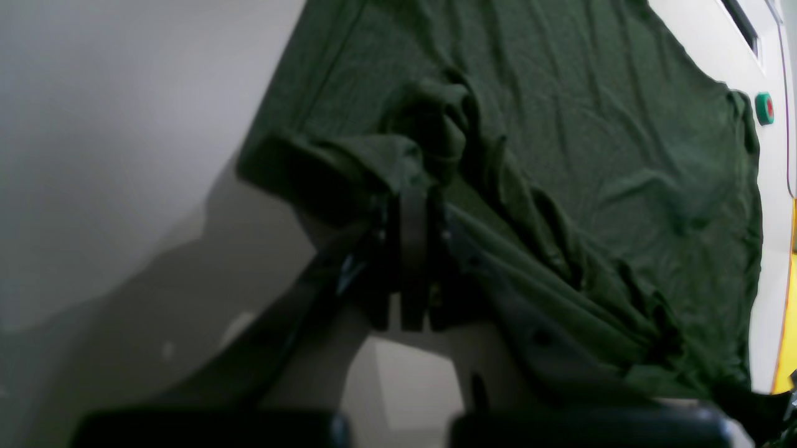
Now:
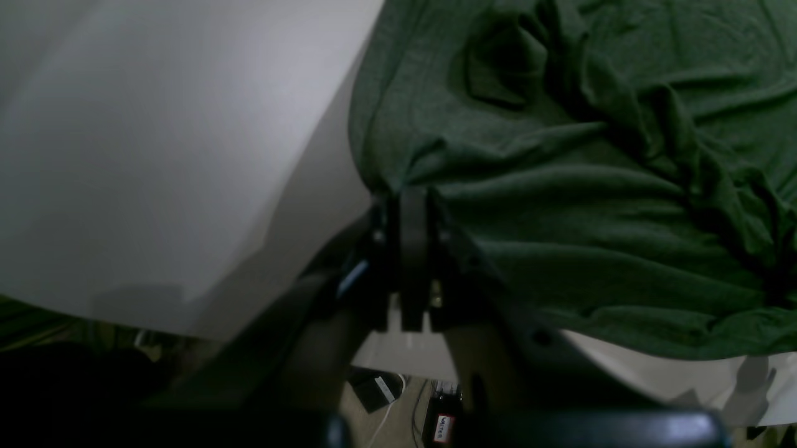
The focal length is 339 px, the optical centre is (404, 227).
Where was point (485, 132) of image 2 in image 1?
hidden
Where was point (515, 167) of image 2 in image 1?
hidden
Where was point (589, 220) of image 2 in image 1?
hidden
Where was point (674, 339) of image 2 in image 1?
hidden
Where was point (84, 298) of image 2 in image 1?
out of view
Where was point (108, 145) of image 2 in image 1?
out of view
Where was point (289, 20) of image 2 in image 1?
[139, 26]
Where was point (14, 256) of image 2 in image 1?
out of view
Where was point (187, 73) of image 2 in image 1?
out of view
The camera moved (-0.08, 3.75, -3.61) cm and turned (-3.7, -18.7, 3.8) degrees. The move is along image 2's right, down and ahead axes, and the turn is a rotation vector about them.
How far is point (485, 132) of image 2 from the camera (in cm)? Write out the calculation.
Same point in image 1: hidden, so can't triangulate
Depth ~ 22.3 cm
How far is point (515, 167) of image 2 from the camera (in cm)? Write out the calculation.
Same point in image 1: hidden, so can't triangulate
Depth ~ 21.9 cm
